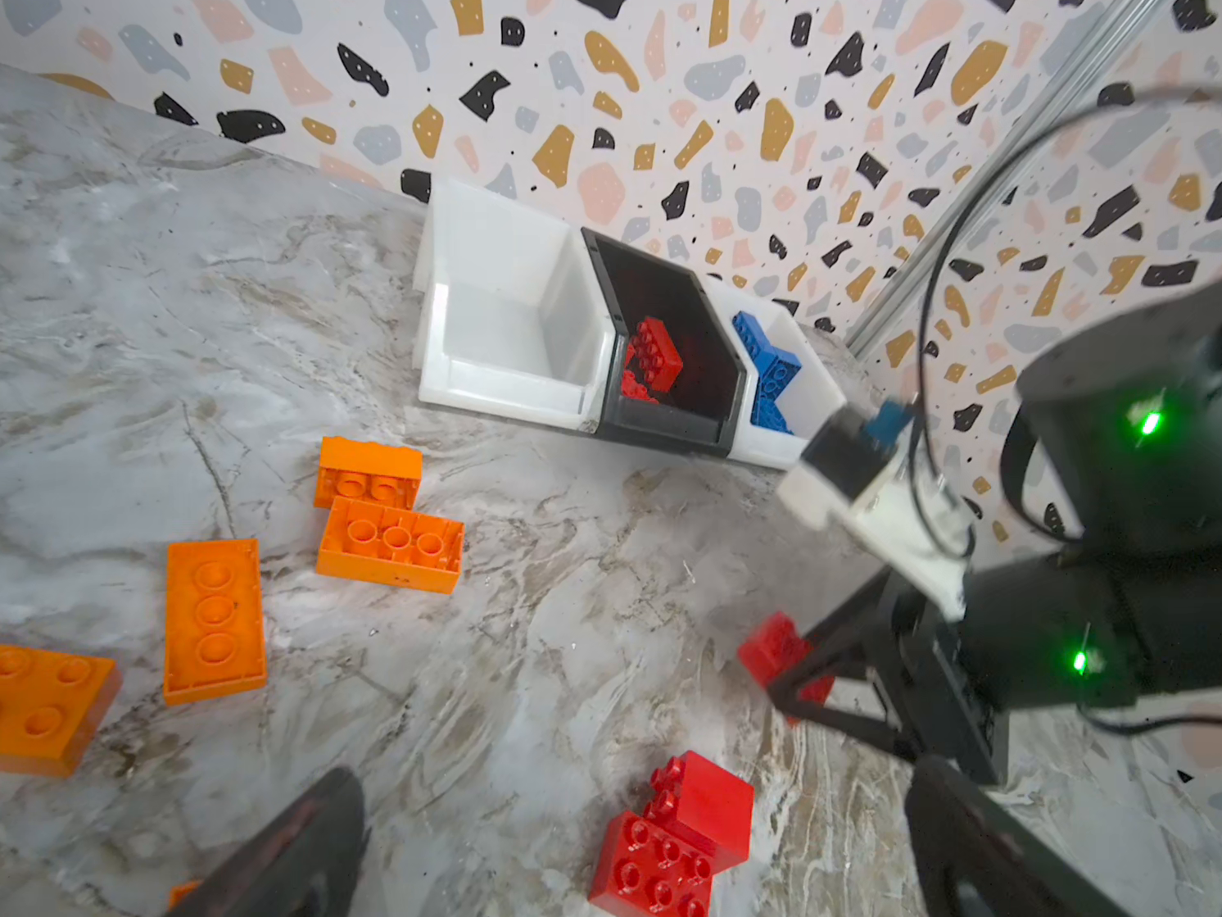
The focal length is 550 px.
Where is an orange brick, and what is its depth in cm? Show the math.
Pixel: (214, 646)
Opposite edges: (205, 542), (216, 697)
Span in the image = √((216 − 205)² + (697 − 542)²) = 155 px
Real span ≈ 6.5 cm
Distance = focal length × real span ÷ span in the image = 550 × 6.5 ÷ 155 = 23.1 cm
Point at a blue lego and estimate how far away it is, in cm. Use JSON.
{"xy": [777, 365], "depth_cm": 53.4}
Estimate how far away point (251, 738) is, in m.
0.218
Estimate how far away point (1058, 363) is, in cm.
19.3
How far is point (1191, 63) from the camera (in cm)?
60.1
